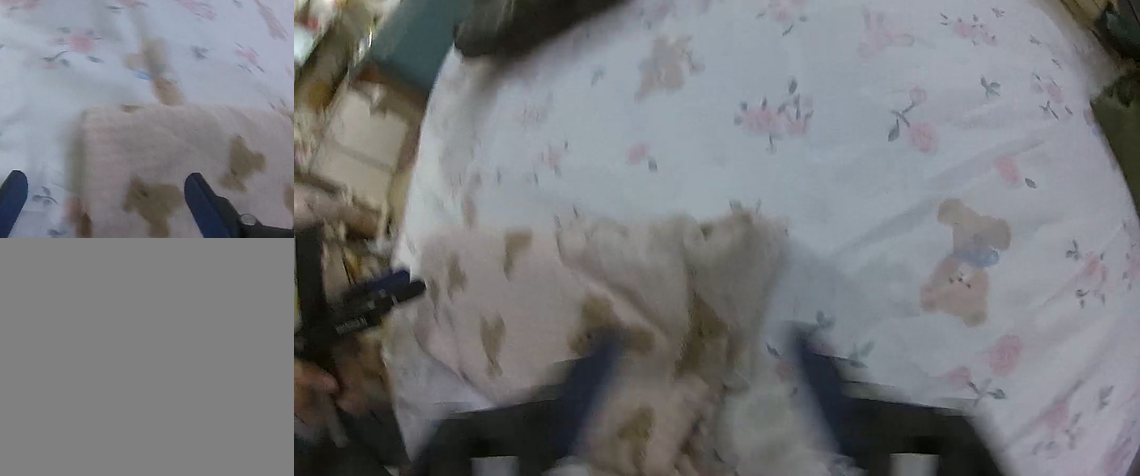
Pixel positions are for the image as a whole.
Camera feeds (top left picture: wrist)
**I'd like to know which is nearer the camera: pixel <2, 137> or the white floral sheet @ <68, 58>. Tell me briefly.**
Pixel <2, 137>, by the look of it.

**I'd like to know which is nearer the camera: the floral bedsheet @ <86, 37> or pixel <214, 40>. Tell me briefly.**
The floral bedsheet @ <86, 37>, by the look of it.

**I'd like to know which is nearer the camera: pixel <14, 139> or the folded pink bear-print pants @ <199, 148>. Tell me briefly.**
Pixel <14, 139>, by the look of it.

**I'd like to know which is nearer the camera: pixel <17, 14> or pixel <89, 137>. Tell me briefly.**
Pixel <89, 137>, by the look of it.

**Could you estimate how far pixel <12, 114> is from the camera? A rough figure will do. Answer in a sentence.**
Pixel <12, 114> sits about 15 cm away.

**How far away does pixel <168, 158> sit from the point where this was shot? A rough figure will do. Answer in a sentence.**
It's roughly 16 cm from the lens.

